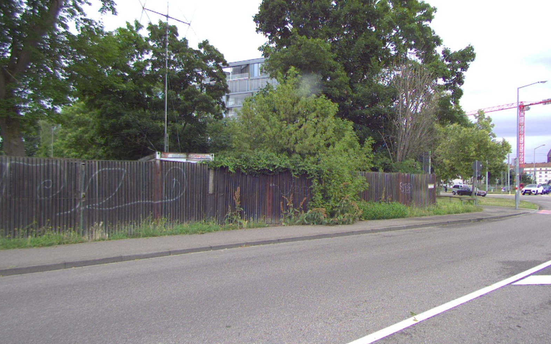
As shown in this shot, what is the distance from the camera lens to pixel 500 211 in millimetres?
18094

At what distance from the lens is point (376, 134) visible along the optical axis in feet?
66.2

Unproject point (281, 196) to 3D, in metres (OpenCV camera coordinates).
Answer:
(0.21, 0.88, 12.64)

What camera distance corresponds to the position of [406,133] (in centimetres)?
1923

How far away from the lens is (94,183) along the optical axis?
29.1ft

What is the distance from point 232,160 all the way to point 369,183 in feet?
24.3

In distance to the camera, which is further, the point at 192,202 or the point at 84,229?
the point at 192,202

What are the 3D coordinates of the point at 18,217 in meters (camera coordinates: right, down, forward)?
(-6.01, 1.03, 7.96)

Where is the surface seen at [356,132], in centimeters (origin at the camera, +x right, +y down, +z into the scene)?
(455, -214, 1944)

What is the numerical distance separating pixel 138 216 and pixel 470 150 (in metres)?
33.3

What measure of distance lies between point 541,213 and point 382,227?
38.6ft

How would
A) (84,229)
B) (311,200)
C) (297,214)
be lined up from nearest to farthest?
(84,229), (297,214), (311,200)

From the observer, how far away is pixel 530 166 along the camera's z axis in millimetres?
77396

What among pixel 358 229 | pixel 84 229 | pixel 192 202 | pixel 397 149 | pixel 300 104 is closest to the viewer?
pixel 84 229

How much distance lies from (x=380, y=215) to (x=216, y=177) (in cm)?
770

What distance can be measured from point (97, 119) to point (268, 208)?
19388 mm

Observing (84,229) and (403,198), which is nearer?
(84,229)

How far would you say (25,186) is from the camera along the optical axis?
26.1 feet

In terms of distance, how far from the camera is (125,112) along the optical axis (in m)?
25.3

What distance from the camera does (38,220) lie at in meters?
8.14

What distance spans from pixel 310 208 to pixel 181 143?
968 inches

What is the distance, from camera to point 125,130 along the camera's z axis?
2623 cm
